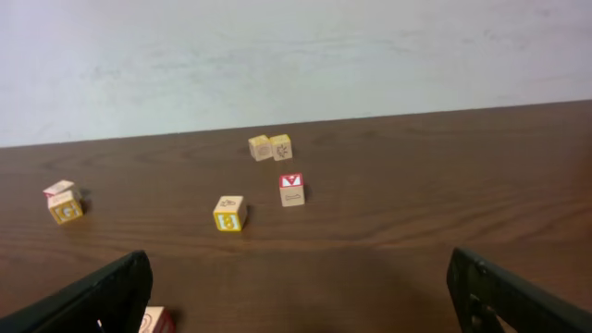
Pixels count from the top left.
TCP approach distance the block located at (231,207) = 0.227 m
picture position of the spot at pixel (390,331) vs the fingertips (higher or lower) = lower
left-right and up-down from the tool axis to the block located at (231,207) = 0.073 m to the left; 0.120 m down
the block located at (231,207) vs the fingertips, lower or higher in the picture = higher
